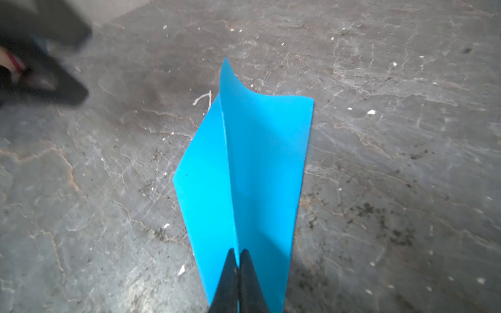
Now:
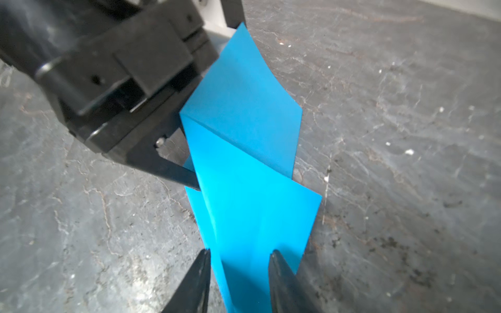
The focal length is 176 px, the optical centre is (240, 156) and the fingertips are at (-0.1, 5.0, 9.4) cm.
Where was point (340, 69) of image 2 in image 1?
[293, 44]
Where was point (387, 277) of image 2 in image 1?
[368, 246]
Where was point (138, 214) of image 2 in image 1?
[96, 246]
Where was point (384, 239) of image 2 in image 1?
[360, 207]
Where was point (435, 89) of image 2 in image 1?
[386, 45]
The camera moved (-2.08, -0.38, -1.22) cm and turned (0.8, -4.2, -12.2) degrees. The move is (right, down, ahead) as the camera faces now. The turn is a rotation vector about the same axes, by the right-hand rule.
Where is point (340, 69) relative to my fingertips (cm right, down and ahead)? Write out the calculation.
In image 1: (293, 44)
Lens distortion: small, but non-square pixels can throw off triangulation
Estimated depth: about 22.3 cm
Right of the camera: about 12.8 cm
Down from the camera: about -10.4 cm
From the fingertips = (right, down, depth) - fingertips = (12.8, -10.4, 22.3) - (-0.1, 5.0, 9.4) = (12.9, -15.4, 12.9) cm
Would the fingertips close on that exact spot? no
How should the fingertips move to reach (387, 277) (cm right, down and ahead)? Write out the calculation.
In image 1: (368, 246)
Lens distortion: small
Without the rotation = (368, 246) rotated by (-0.8, 4.2, 12.2) degrees = (366, 282)
Shift in x = 366 - 387 = -21 px
Pixels from centre = 366 - 240 = 126 px
Depth = (focal length * move right - pixels from centre * move ahead) / shift = (176 * (-2.08) - 126 * (-1.22)) / (-21) = (-366.08 - (-153.72)) / (-21) = -212.36 / (-21) = 10.1 cm
Right of the camera: about 8.5 cm
Down from the camera: about 6.5 cm
From the fingertips = (right, down, depth) - fingertips = (8.5, 6.5, 10.1) - (-0.1, 5.0, 9.4) = (8.6, 1.5, 0.7) cm
Would the fingertips close on that exact spot? no
